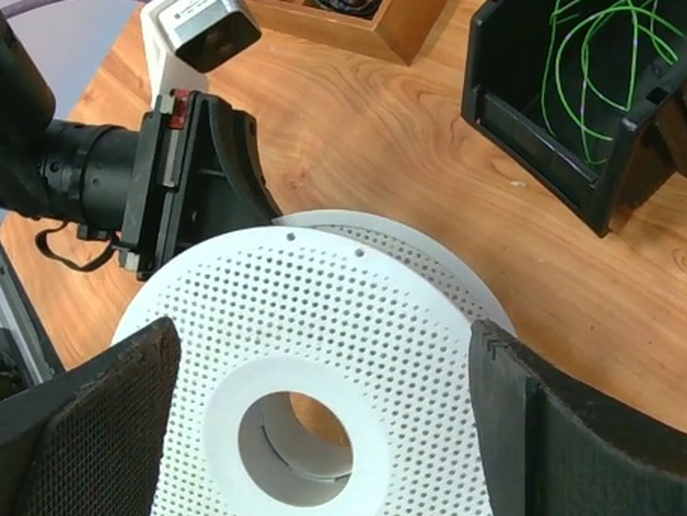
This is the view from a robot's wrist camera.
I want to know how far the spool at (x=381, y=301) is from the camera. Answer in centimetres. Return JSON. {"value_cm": 25.6}
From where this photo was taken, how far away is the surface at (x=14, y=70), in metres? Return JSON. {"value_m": 0.302}
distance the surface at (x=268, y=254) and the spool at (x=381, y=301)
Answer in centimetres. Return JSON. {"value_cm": 5.1}
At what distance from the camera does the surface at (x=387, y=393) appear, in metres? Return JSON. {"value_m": 0.262}
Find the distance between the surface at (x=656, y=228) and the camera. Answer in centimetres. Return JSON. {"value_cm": 33.3}
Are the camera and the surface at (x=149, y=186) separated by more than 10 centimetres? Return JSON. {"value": true}
